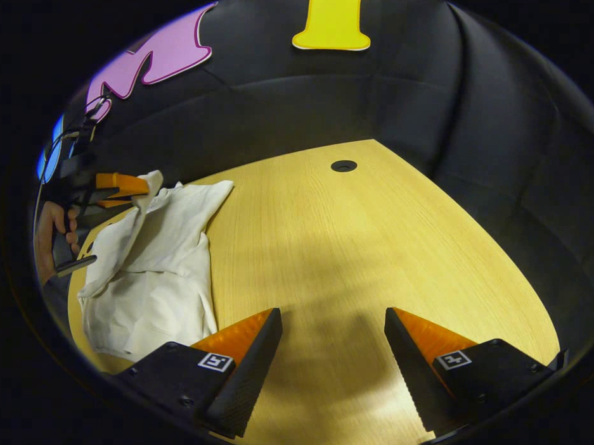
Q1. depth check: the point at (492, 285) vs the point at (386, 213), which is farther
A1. the point at (386, 213)

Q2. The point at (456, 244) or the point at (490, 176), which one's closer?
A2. the point at (456, 244)

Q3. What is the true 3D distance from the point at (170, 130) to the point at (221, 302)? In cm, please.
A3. about 42 centimeters

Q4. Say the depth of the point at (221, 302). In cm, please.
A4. about 22 centimeters

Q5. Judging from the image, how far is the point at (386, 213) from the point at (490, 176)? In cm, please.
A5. about 34 centimeters

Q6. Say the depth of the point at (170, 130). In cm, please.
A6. about 35 centimeters

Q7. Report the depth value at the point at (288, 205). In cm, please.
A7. about 33 centimeters

